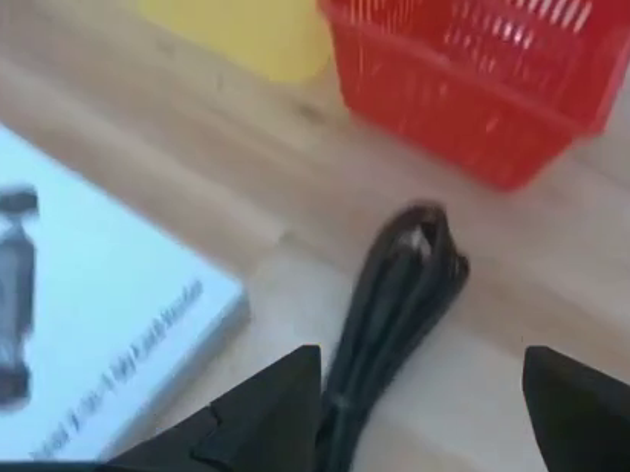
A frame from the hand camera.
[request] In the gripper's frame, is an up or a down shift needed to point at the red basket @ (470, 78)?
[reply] up
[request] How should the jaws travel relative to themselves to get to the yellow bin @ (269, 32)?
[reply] left by 6.5 cm, up by 8.4 cm, forward by 18.1 cm
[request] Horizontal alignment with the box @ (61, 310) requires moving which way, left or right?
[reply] left
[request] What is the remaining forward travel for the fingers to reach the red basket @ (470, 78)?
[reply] approx. 8.8 cm
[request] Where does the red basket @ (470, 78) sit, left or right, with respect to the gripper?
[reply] right
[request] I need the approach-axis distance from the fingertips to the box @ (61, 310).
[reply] approx. 4.4 cm
